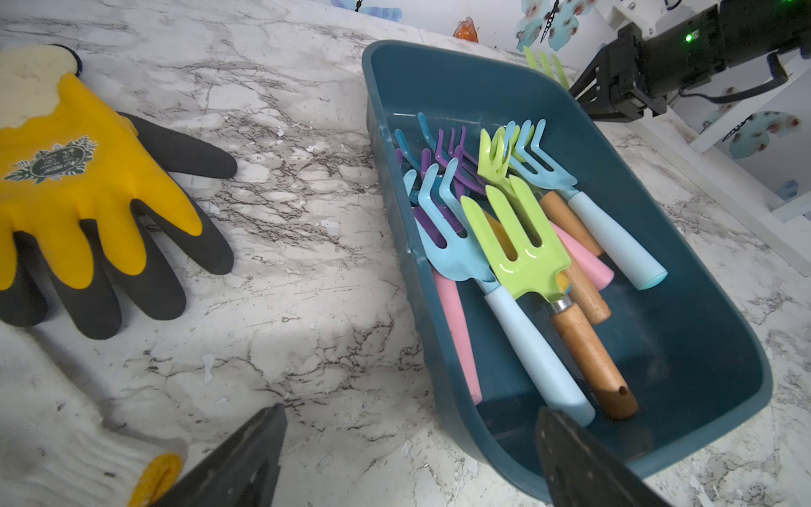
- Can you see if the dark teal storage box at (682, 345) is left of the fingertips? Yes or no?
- no
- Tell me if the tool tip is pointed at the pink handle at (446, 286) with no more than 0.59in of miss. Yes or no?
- no
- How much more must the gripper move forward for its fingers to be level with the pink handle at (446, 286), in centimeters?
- ~12cm
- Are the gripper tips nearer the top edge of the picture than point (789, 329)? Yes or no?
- no
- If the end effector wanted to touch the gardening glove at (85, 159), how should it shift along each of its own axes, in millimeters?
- left 208mm / up 59mm / forward 127mm
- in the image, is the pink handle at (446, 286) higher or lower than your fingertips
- higher
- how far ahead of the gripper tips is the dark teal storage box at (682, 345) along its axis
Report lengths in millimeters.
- ~118mm
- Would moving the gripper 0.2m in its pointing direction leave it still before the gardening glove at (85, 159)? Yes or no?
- no
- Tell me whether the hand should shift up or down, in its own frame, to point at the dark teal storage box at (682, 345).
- down
